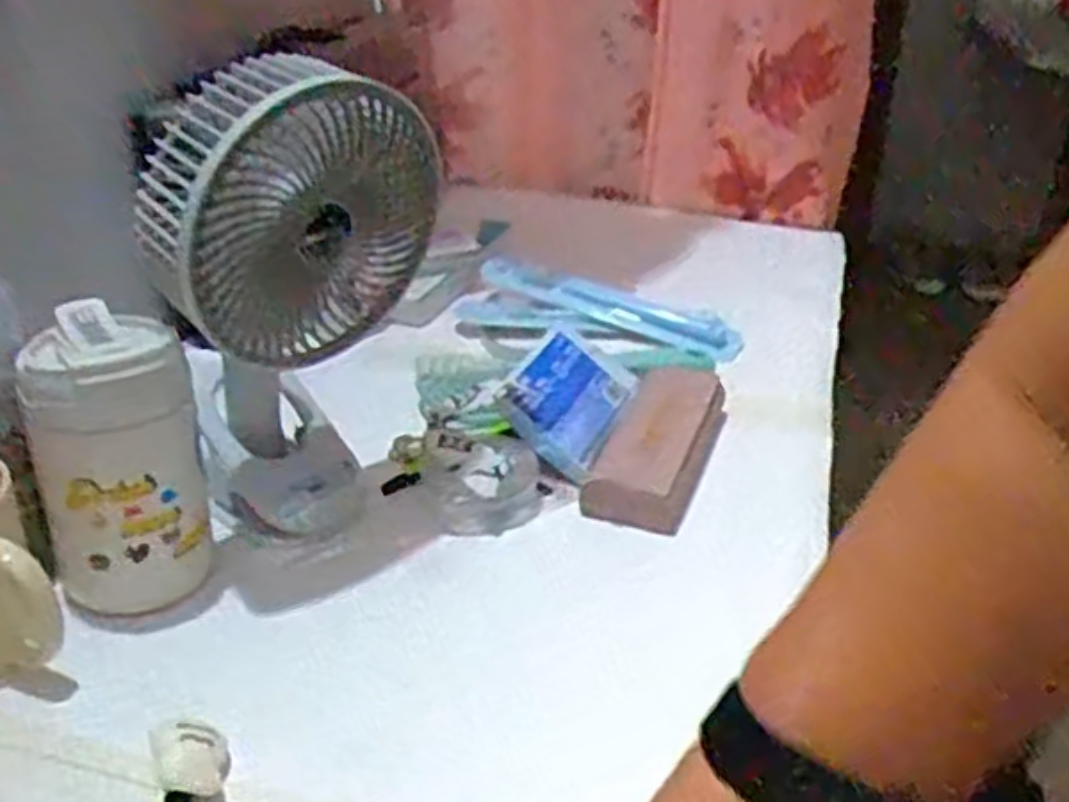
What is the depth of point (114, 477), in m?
0.547
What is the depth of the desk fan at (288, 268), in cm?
64.3
